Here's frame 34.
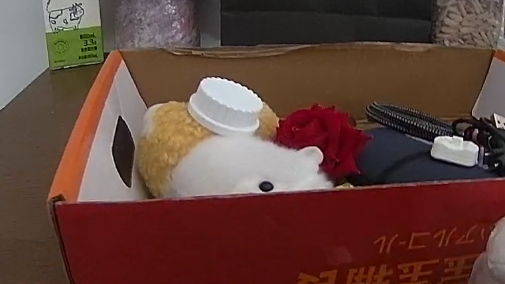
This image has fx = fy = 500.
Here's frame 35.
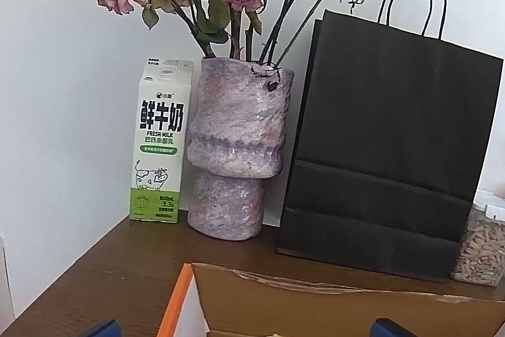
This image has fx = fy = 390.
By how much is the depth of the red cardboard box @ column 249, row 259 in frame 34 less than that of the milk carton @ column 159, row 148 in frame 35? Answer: 344 mm
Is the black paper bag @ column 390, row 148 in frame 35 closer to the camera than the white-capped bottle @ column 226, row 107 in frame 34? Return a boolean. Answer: false
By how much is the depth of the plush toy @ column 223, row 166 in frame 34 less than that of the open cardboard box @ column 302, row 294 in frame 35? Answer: 78 mm
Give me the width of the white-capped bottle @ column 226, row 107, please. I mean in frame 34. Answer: 39 mm
